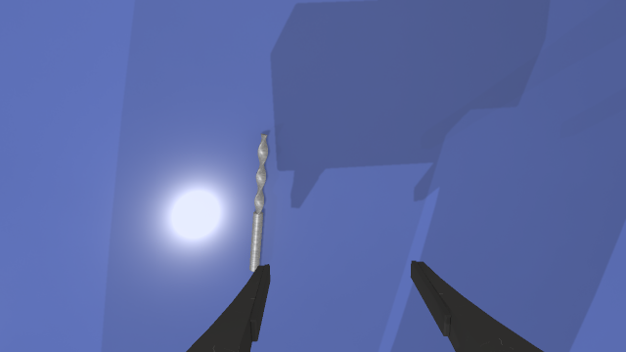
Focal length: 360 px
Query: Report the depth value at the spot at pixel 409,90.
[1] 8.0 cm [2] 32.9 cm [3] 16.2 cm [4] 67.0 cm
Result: [3]
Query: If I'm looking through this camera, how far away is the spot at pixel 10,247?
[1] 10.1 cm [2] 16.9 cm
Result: [2]
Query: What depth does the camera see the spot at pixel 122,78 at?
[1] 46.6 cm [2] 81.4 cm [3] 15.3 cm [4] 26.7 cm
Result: [3]
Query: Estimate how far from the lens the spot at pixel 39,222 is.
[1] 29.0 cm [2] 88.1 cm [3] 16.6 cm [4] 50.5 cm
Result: [3]
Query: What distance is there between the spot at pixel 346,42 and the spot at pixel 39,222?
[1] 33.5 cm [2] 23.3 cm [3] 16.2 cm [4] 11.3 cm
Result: [3]
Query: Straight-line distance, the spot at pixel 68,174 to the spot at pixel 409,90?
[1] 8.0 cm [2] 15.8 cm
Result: [2]
